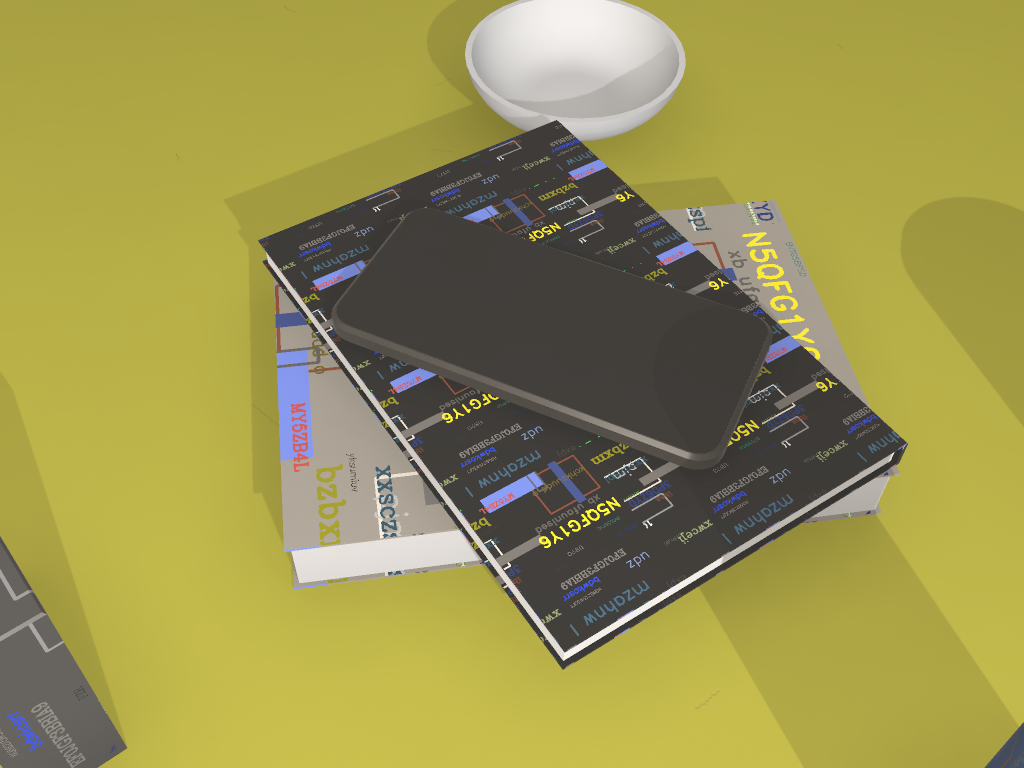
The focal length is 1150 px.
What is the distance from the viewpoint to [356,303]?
417 mm

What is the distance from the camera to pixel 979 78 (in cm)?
58.9

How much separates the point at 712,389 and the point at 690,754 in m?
0.119

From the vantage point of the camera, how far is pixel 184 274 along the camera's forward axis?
19.28 inches

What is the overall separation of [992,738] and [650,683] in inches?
4.26

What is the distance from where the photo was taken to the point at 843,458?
1.268ft

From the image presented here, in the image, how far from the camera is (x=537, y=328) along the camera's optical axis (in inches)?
16.18

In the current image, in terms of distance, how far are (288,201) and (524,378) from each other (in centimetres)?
18.2

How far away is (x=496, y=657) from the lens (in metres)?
0.379

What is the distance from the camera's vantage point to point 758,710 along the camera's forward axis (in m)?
0.369

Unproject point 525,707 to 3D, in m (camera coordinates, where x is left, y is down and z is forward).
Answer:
(-0.004, 0.103, 0.368)

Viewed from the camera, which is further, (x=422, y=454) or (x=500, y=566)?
(x=422, y=454)

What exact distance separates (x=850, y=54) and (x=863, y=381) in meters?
0.226

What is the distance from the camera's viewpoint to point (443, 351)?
403mm

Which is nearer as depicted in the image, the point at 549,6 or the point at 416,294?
the point at 416,294

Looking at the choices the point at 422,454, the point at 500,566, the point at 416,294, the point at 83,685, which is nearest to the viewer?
the point at 83,685

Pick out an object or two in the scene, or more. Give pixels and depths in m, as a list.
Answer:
- phone [558, 335]: 0.409 m

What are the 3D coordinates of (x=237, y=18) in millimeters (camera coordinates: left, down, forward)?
(146, -194, 613)
